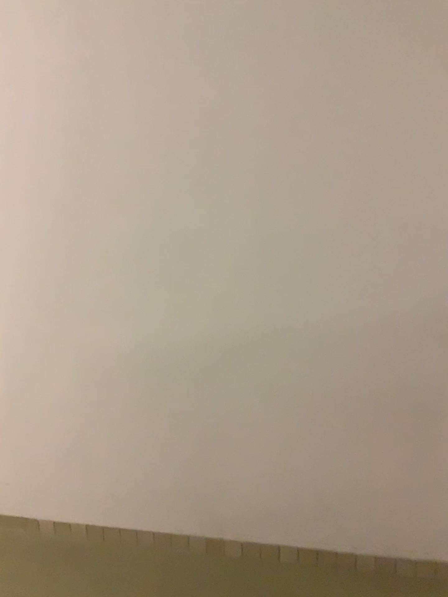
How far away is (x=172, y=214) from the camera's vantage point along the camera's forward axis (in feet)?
5.87

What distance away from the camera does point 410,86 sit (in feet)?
5.13

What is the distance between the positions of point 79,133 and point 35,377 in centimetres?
99

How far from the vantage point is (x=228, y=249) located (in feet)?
5.84

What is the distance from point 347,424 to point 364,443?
0.31 feet

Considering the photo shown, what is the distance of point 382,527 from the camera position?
1.90m

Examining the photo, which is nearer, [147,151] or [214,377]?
[147,151]

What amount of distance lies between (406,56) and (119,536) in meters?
2.11

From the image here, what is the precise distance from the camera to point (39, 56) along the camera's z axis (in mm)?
1761

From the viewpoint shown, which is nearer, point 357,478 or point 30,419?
point 357,478

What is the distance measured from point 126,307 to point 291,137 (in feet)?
2.84

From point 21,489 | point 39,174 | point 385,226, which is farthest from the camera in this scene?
point 21,489

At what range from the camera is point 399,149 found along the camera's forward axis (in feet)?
5.27

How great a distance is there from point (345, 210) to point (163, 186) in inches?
25.1

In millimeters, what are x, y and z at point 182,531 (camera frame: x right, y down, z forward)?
(-170, 996, 2072)

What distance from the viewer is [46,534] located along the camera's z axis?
2139 mm

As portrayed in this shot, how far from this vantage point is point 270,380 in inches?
73.2

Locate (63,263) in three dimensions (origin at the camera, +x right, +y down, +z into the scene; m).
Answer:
(-0.61, -0.11, 1.91)

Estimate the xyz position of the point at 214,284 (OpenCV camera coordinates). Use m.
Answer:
(-0.03, -0.03, 1.82)

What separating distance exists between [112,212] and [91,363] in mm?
610

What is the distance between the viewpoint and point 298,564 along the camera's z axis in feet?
6.44

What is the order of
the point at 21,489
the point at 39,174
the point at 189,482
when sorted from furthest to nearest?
1. the point at 21,489
2. the point at 189,482
3. the point at 39,174
